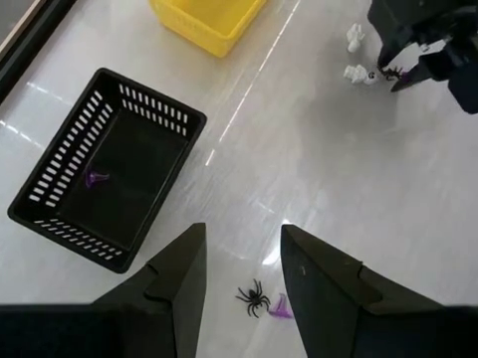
**Which side of centre would the black basket at (95, 190) appear on in a copy of this photo wrongly mirrored left-to-right once, left or right?**
right

**To set a sponge in the same half of the image as the black basket at (95, 190), should the robot put it in the right or left half?**
left

